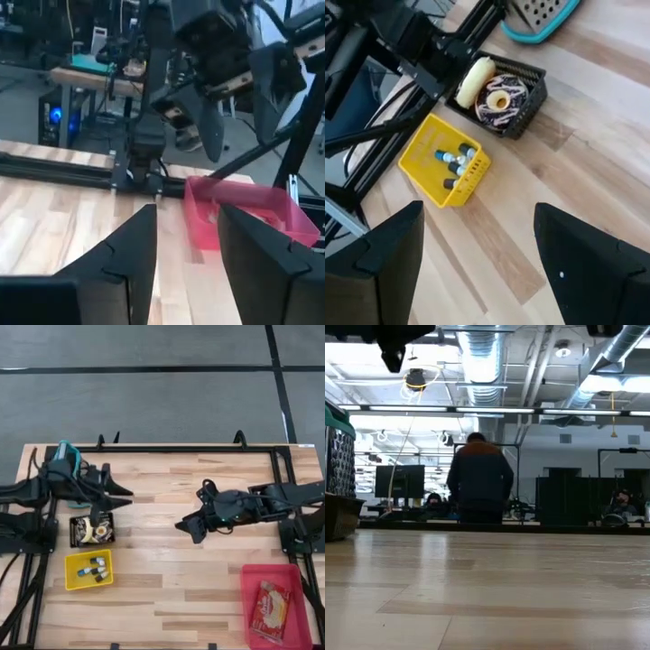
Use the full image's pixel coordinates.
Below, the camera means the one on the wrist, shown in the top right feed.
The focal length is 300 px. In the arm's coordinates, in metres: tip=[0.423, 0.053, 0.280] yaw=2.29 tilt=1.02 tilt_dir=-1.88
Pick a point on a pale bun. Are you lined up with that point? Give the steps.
Pale bun: pixel (475, 80)
Going straight down, the gripper lands at: (640, 275)
Offset right in the image: about -0.133 m
Offset up in the image: about 0.275 m
Image right, in the arm's axes = (cos(yaw), sin(yaw)) = (cos(2.29), sin(2.29)) = (-0.659, 0.752)
Image up, in the arm's axes = (-sin(yaw), cos(yaw)) = (-0.752, -0.659)
Move = offset right * image right + offset up * image up = -0.133 * (-0.659, 0.752) + 0.275 * (-0.752, -0.659) = (-0.119, -0.281) m
New position = tip + move = (0.423, 0.053) + (-0.119, -0.281) = (0.304, -0.228) m
Distance to move = sqrt((-0.119)^2 + (-0.281)^2) = 0.305 m
Lined up (within 0.02 m)? 0.305 >= 0.02, so no
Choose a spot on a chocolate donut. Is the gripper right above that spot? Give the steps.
Chocolate donut: pixel (495, 97)
Going straight down, the gripper lands at: (640, 275)
Offset right in the image: about -0.121 m
Offset up in the image: about 0.255 m
Image right, in the arm's axes = (cos(yaw), sin(yaw)) = (cos(2.29), sin(2.29)) = (-0.659, 0.752)
Image up, in the arm's axes = (-sin(yaw), cos(yaw)) = (-0.752, -0.659)
Move = offset right * image right + offset up * image up = -0.121 * (-0.659, 0.752) + 0.255 * (-0.752, -0.659) = (-0.112, -0.259) m
New position = tip + move = (0.423, 0.053) + (-0.112, -0.259) = (0.311, -0.206) m
Distance to move = sqrt((-0.112)^2 + (-0.259)^2) = 0.282 m
Lined up (within 0.02 m)? 0.282 >= 0.02, so no
